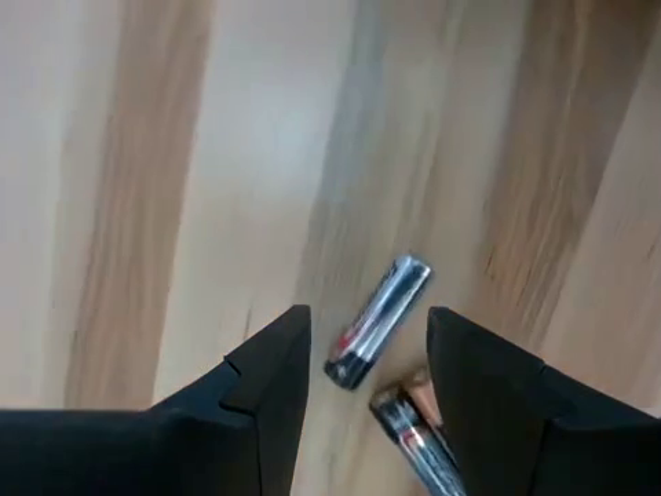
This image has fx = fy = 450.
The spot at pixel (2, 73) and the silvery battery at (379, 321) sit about 0.149 m from each other.
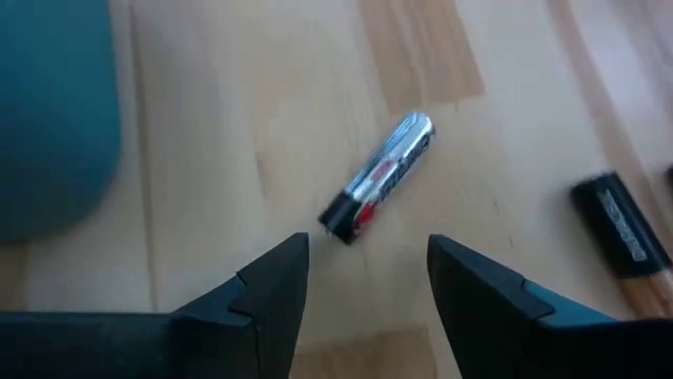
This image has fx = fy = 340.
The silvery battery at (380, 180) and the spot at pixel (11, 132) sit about 0.097 m from each other.
